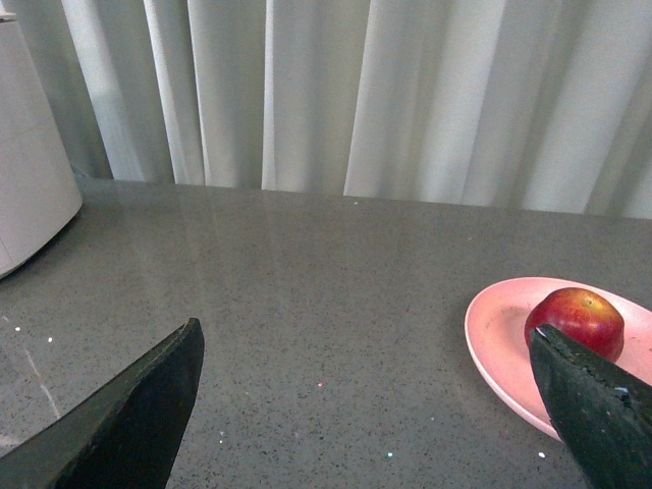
Would at least one of these be false in the camera view: 'the apple is right of the gripper', 'the gripper is left of the apple'? Return JSON. -> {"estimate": "no"}
If this photo were rotated 180 degrees, would the plate @ 494,341 end up right of centre? Return JSON. -> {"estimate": "no"}
